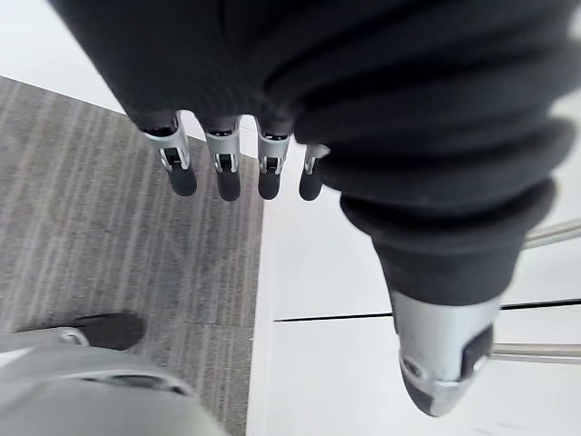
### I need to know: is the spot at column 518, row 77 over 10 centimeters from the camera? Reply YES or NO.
NO

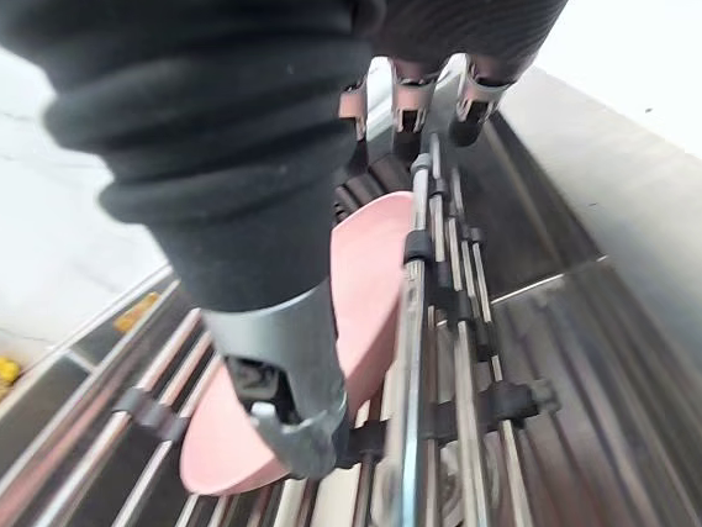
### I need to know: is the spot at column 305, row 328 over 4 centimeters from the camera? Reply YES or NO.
YES

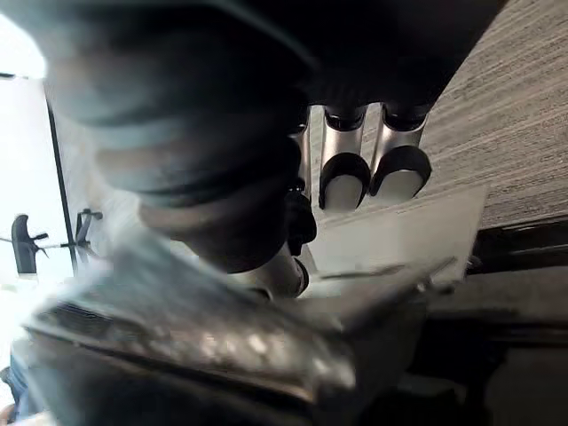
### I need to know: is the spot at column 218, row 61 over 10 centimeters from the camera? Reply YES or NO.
NO

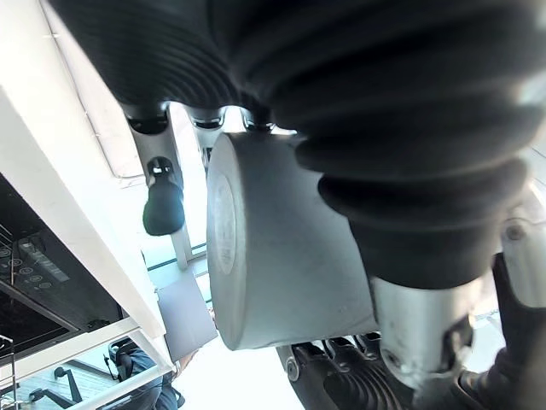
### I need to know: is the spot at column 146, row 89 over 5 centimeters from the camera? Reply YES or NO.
YES

